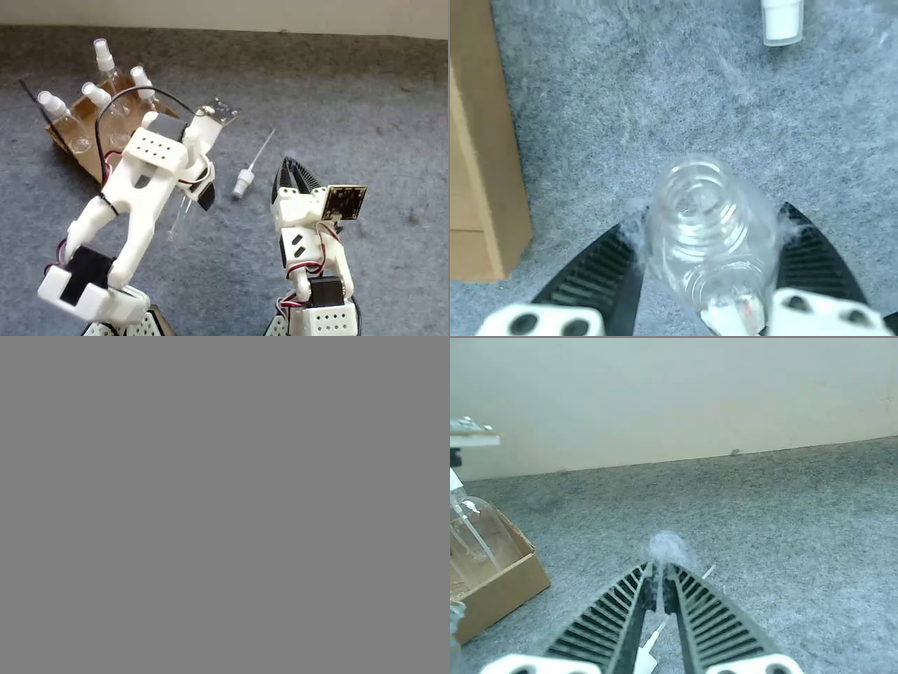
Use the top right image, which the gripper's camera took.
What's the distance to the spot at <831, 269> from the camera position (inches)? 3.5 inches
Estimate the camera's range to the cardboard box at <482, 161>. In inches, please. 5.6 inches
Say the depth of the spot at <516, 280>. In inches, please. 8.9 inches
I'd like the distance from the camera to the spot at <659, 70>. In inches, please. 6.1 inches
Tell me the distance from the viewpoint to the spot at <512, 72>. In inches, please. 6.3 inches
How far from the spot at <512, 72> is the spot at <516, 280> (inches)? 5.9 inches
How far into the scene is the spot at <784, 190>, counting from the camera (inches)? 7.2 inches
